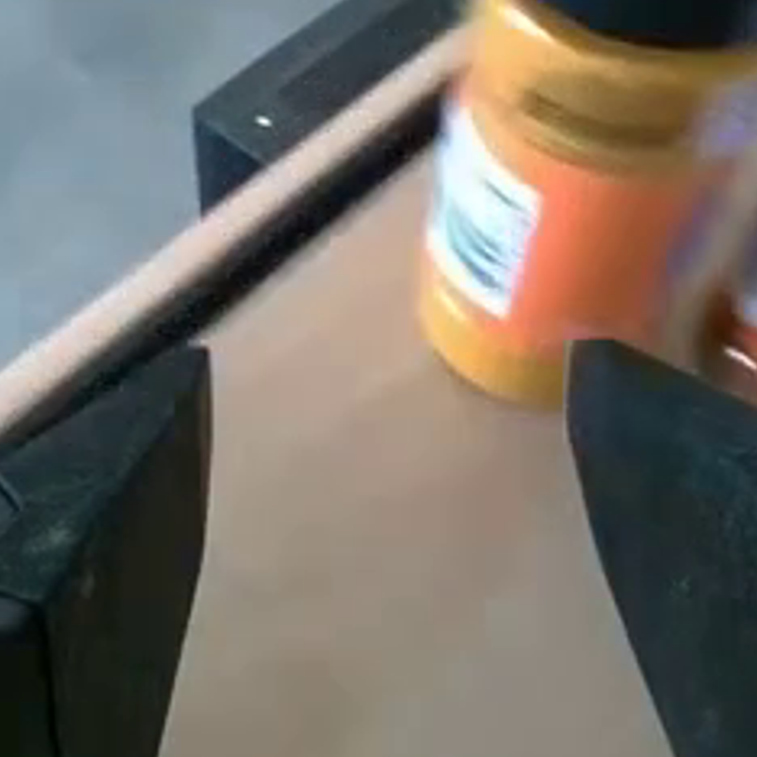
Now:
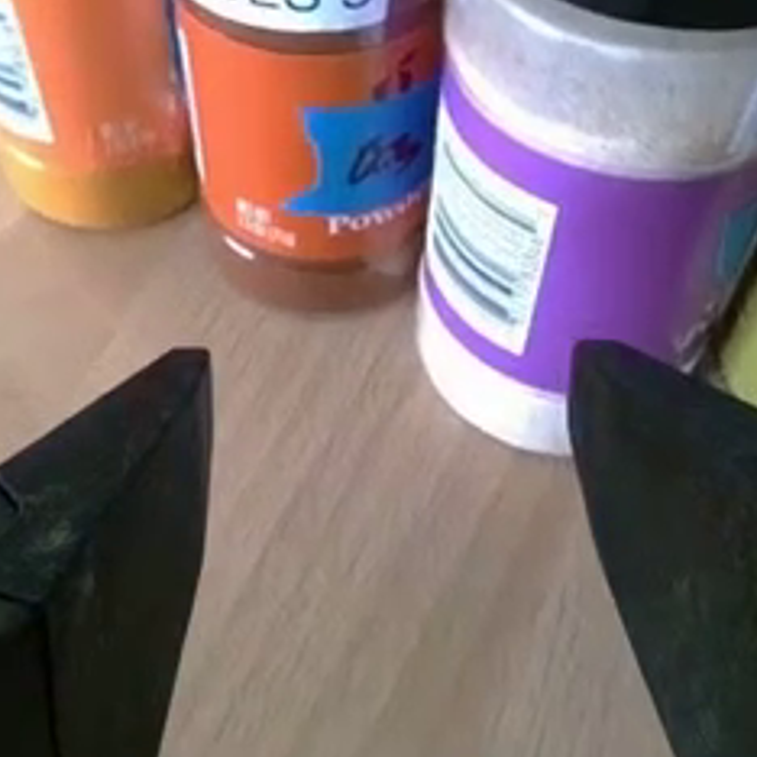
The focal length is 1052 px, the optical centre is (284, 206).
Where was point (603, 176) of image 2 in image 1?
moved
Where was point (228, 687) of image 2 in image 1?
out of view
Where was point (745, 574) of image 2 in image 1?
on the gripper
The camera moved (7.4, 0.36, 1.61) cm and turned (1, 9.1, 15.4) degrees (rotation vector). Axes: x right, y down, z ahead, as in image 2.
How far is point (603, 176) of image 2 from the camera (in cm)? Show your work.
In image 1: it moved, so can't triangulate
Depth ≈ 12.5 cm
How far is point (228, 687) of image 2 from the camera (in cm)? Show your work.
In image 1: out of view, so can't triangulate
Depth ≈ 14.9 cm
